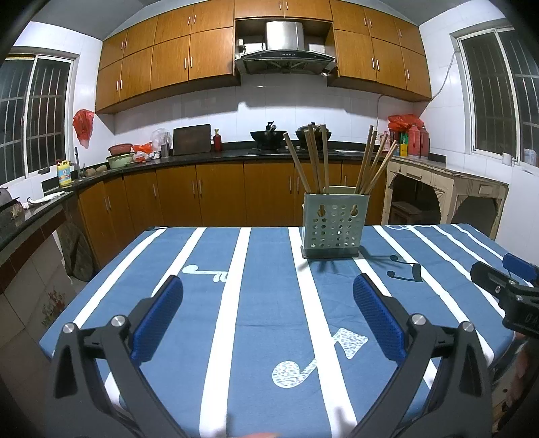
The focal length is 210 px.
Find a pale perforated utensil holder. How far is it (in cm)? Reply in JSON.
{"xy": [334, 218], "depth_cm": 39.4}
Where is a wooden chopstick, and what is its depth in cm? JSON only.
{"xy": [294, 154], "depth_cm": 33.7}
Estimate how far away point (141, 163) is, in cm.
162.4
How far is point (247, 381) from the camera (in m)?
0.182
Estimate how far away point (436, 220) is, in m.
1.155
